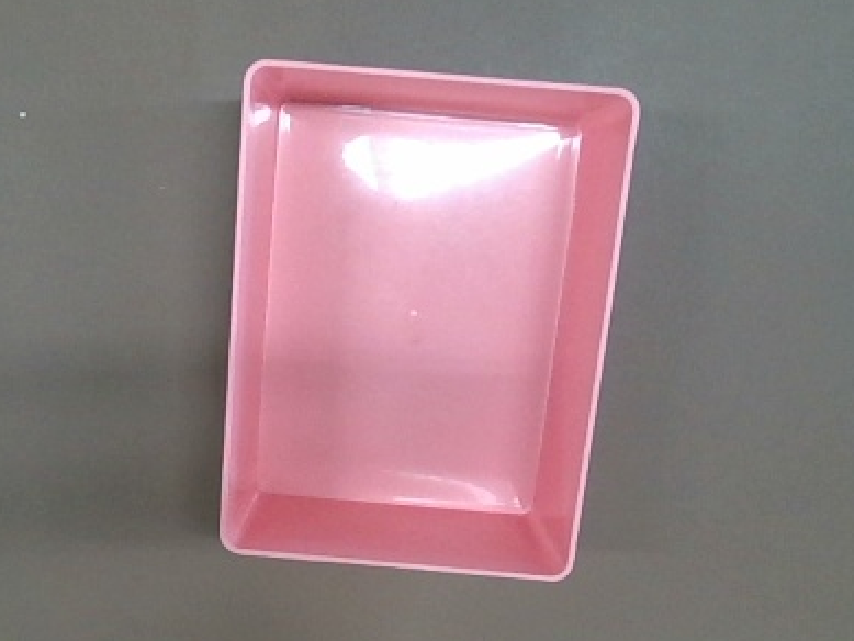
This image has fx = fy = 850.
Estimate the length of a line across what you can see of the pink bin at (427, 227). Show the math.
True span: about 32.4 cm
Edge pixels: (403, 565), (443, 75)
Apparent span = sqrt((443 - 403)^2 + (565 - 75)^2) = 492 px
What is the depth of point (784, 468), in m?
0.66
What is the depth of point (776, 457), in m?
0.65
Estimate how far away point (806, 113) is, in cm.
60.0
